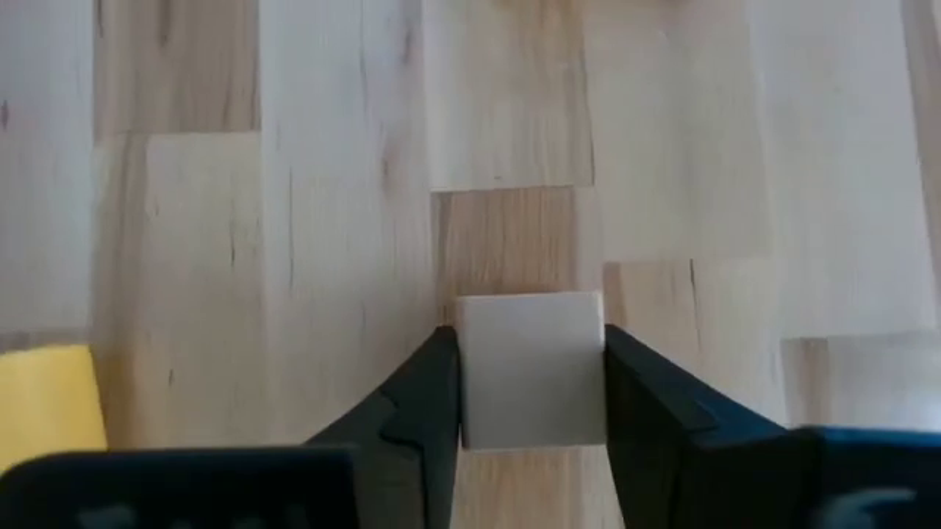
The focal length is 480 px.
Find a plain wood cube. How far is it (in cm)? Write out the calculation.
Location: (531, 337)
Opposite edges: (529, 294), (535, 445)
Size in pixels = sqrt((535 - 529)**2 + (445 - 294)**2) = 151 px
Physical size ~ 3.0 cm
Depth = focal length * physical size / size in pixels = 480 * 3.0 / 151 = 9.5 cm
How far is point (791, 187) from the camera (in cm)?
12.9
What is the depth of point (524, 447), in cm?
9.4
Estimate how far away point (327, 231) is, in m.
0.124
